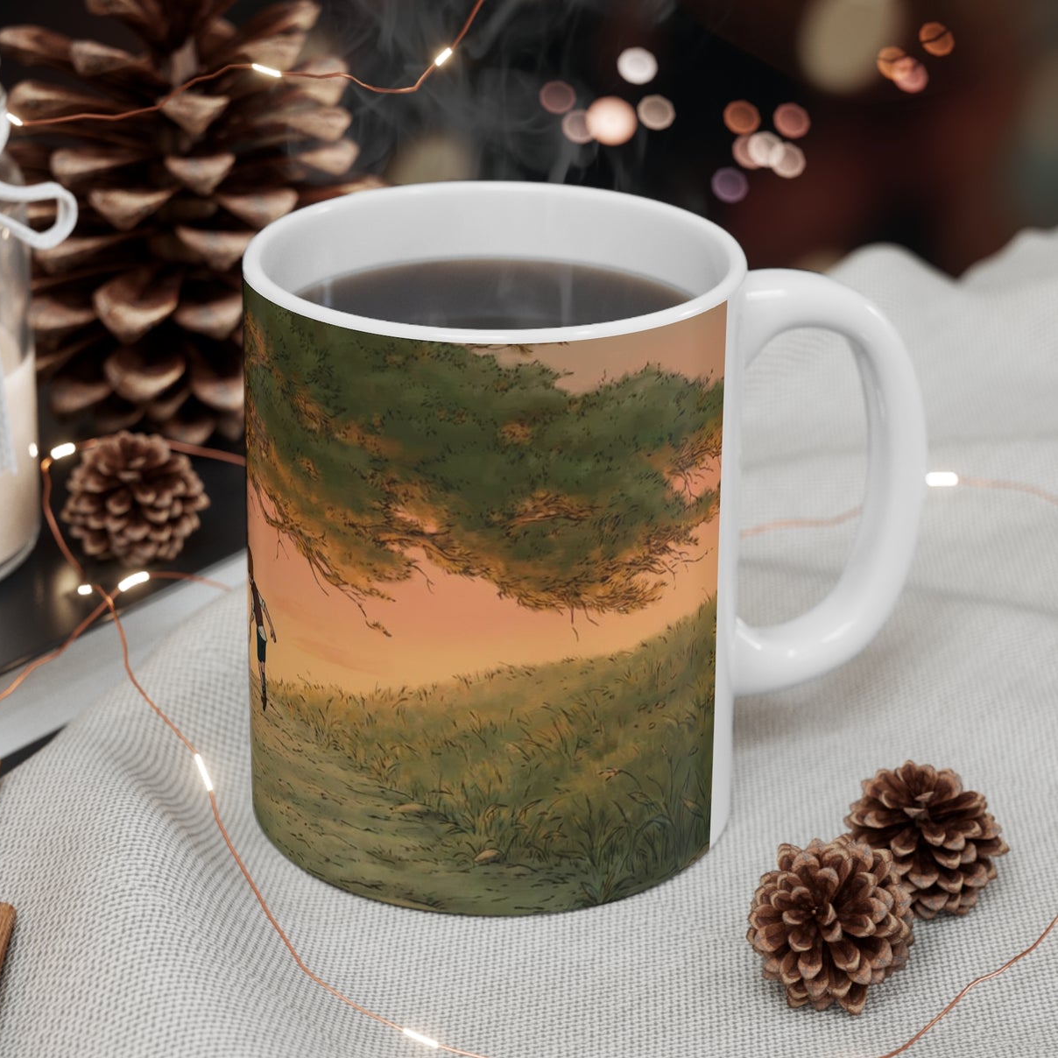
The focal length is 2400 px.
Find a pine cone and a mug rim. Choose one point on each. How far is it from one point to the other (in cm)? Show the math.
Pine cone: at (830, 923), depth ≈ 39.2 cm
Mug rim: at (489, 335), depth ≈ 36.7 cm
Offset across the image ≈ 10.8 cm
Depth offset = 39.2 − 36.7 = 2.5 cm
Straight-line distance = √(offset across the image² + depth offset²) = √(10.8² + 2.5²) = 11.1 cm
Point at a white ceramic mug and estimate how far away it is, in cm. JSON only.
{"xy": [523, 546], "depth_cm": 38.0}
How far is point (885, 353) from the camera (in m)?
0.417
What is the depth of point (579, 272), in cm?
42.9
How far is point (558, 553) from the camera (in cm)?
38.1
